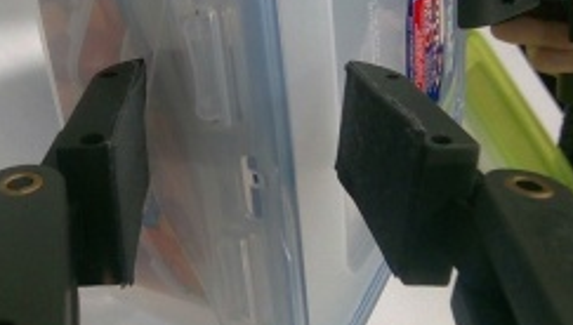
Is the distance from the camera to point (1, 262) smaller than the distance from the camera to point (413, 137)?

Yes.

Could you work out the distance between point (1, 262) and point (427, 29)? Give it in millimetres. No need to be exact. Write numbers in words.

One hundred ninety-six millimetres.

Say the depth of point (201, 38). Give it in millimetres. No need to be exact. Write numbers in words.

One hundred one millimetres.

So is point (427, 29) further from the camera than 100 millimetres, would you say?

Yes.

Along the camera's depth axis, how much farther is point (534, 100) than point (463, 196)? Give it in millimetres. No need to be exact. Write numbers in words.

Five hundred nine millimetres.

